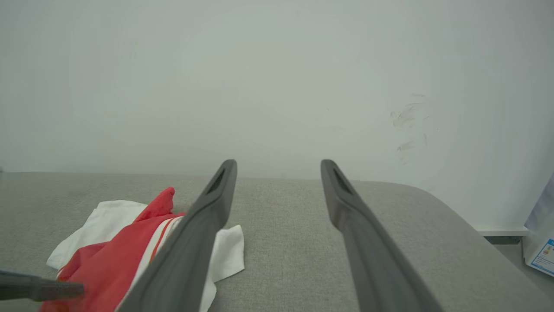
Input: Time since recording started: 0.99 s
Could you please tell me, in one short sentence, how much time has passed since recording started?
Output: 0.99 s have passed since recording started.
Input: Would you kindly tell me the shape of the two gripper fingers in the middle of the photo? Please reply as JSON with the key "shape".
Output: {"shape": "long and narrow"}
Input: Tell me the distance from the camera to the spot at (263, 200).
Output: The depth is 372 mm.
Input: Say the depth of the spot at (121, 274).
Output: Roughly 173 mm from the viewpoint.
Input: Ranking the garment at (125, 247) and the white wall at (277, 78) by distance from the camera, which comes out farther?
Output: That would be the white wall.
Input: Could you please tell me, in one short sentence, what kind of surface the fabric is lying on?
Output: It is lying on a flat grey surface.
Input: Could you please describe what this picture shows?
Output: A crumpled red and white piece of fabric lies on a grey surface in front of a plain pale wall, with two dark gripper fingers reaching into view.
